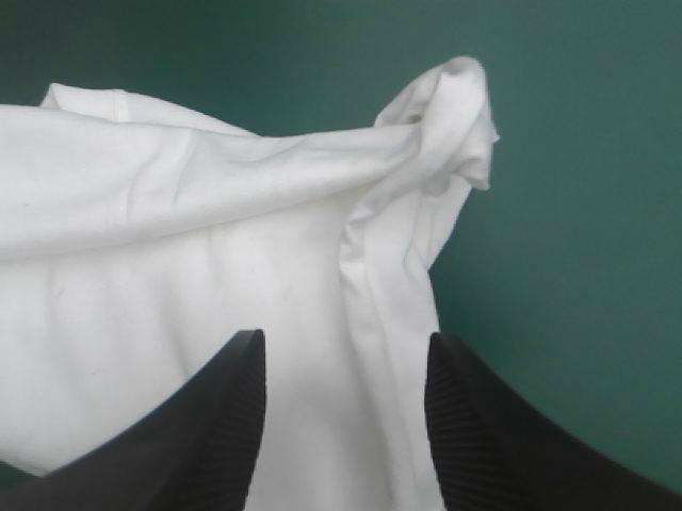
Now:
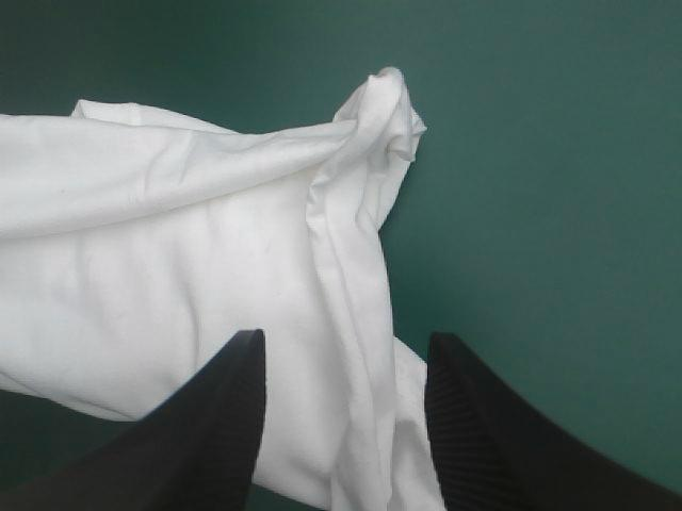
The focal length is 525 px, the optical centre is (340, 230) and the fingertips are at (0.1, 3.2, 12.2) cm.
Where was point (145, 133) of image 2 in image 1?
[131, 133]
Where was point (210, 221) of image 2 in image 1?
[212, 254]
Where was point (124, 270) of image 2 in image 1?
[100, 312]
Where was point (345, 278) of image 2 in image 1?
[387, 343]
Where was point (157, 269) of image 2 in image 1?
[142, 314]
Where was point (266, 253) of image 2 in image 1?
[285, 301]
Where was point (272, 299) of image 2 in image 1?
[288, 359]
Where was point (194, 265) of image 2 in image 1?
[190, 311]
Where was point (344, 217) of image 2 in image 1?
[389, 261]
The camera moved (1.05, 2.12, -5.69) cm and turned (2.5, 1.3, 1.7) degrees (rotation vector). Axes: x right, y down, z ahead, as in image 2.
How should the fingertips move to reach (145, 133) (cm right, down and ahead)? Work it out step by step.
Match in image 1: (131, 133)
Lens distortion: small
Without the rotation = (131, 133) rotated by (-2.5, -1.3, -1.7) degrees = (116, 162)
Disparity in x = 116 - 145 = -29 px
Pixels from centre = 116 - 340 = -224 px
Depth = (focal length × move right - pixels from centre × move ahead) / disparity = (525 × 1.05 - (-224) × (-5.69)) / (-29) = (551.25 - 1274.56) / (-29) = -723.31 / (-29) = 24.9 cm
Right of the camera = (x - centre x) × depth / focal length = (145 - 340) × 24.9 / 525 = -9.2 cm
Down from the camera = (y - centre y) × depth / focal length = (133 - 230) × 24.9 / 525 = -4.6 cm
Offset = (right, down, depth) - fingertips = (-9.2, -4.6, 24.9) - (0.1, 3.2, 12.2) = (-9.3, -7.8, 12.7) cm
If I closed now, would that point be between the fingertips? no
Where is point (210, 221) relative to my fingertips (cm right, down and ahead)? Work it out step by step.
Match in image 1: (212, 254)
Lens distortion: small
Without the rotation = (212, 254) rotated by (-2.5, -1.3, -1.7) degrees = (200, 281)
Disparity in y = 281 - 221 = 60 px
Pixels from centre = 281 - 230 = 51 px
Depth = (focal length × move down - pixels from centre × move ahead) / disparity = (525 × 2.12 - 51 × (-5.69)) / 60 = (1113 - (-290.19)) / 60 = 1403.19 / 60 = 23.4 cm
Right of the camera = (x - centre x) × depth / focal length = (210 - 340) × 23.4 / 525 = -5.8 cm
Down from the camera = (y - centre y) × depth / focal length = (221 - 230) × 23.4 / 525 = -0.4 cm
Offset = (right, down, depth) - fingertips = (-5.8, -0.4, 23.4) - (0.1, 3.2, 12.2) = (-5.9, -3.6, 11.2) cm
If I closed now, would that point be between the fingertips? no
